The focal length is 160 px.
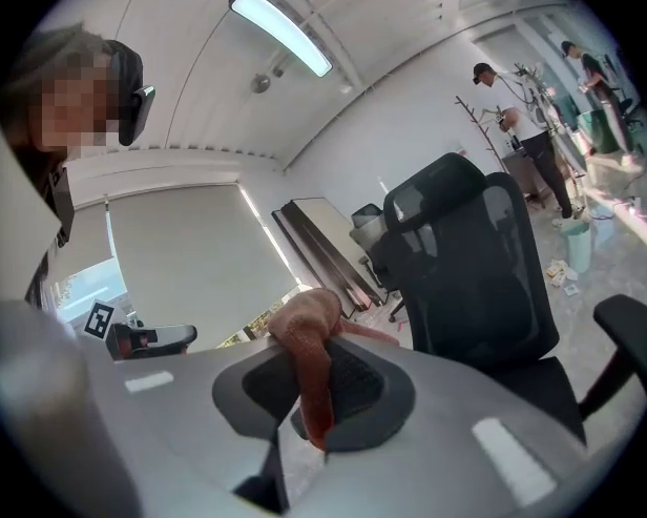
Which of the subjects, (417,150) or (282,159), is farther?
(282,159)

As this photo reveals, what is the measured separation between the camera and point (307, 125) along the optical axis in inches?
86.28

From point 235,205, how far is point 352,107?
2.37m

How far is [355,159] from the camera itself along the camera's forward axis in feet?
7.34

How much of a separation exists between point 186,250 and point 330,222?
1820 millimetres

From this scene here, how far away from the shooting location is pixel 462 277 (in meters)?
0.36

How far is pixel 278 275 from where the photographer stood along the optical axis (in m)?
2.01

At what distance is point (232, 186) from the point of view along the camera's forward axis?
6.631ft

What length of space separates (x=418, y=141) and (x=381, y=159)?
0.59m

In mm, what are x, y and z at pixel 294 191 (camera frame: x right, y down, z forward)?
(-541, -1257, 2796)

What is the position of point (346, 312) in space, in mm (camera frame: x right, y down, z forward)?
(305, 726, 2085)

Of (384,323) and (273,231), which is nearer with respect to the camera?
(384,323)

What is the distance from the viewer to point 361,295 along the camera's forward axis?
6.742 feet

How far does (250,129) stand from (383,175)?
2045 mm

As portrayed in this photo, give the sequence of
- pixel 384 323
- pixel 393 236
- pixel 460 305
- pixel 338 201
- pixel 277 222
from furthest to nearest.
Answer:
pixel 338 201
pixel 277 222
pixel 384 323
pixel 393 236
pixel 460 305

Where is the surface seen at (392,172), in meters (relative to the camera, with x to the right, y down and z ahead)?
(1.020, -1.264, 2.053)

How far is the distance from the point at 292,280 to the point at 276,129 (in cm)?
230.3

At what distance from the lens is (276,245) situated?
7.151 feet

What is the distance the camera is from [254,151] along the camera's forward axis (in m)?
2.17

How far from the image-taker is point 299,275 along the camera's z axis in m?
2.19

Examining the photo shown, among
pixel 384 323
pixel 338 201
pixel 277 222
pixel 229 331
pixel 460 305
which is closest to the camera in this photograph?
pixel 460 305

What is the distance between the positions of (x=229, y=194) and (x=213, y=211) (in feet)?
1.33
